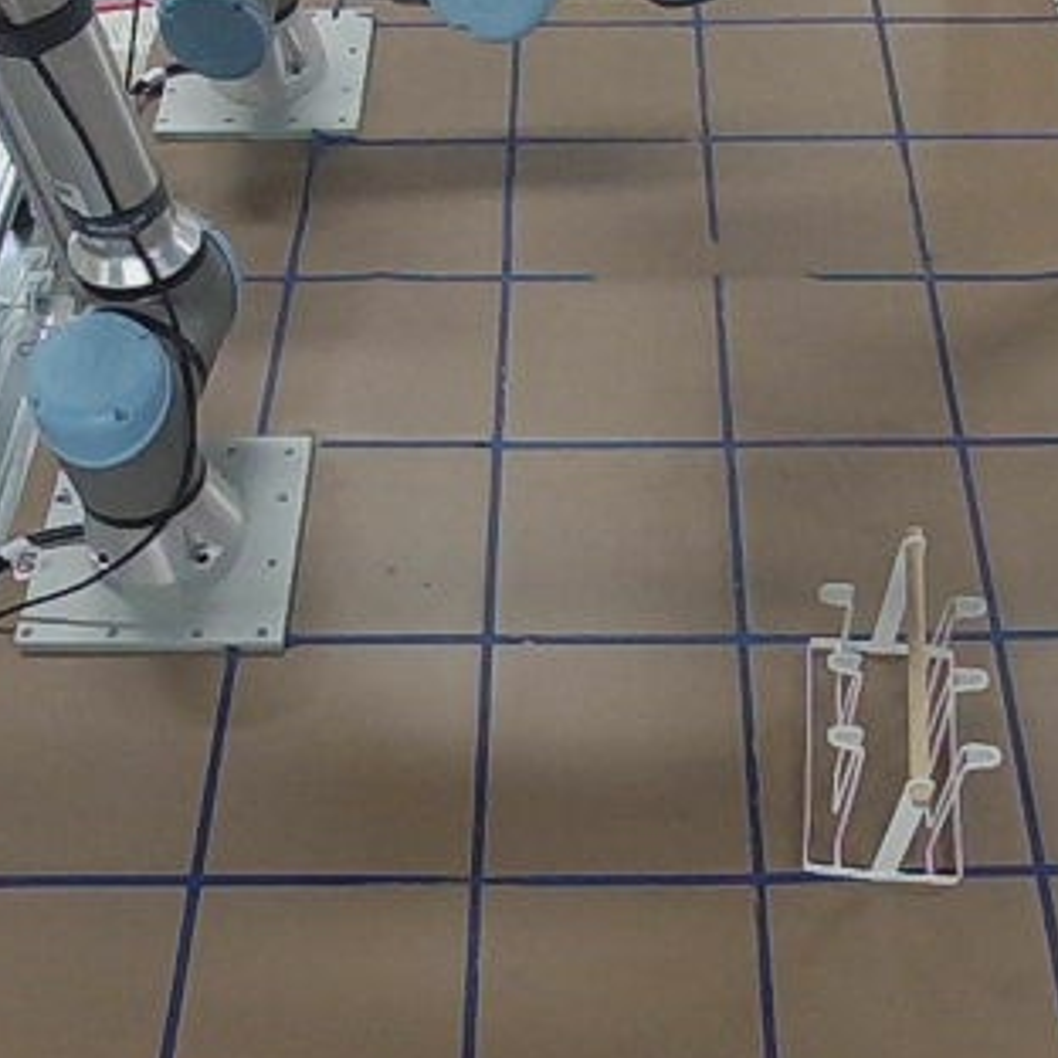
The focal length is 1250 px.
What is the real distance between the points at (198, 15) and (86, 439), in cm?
58.6
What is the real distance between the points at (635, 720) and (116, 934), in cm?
47.8
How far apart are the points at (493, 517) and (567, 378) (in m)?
0.199
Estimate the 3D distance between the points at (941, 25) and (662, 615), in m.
1.005
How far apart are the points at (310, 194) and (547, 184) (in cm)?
28.4
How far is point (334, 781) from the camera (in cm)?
111.3
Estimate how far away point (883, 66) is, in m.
1.610
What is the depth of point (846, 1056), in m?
0.988
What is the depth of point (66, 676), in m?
1.161
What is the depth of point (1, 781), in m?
1.111
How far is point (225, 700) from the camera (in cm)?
115.2
